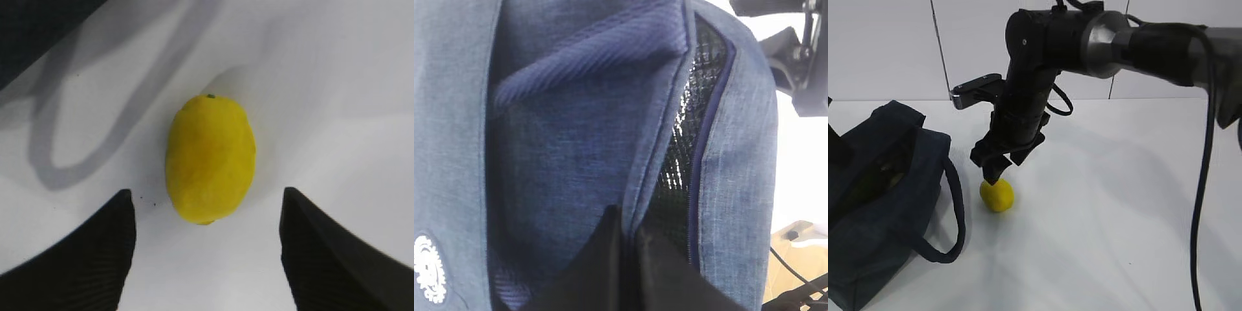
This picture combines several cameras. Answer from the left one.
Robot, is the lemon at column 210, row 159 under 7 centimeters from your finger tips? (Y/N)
Y.
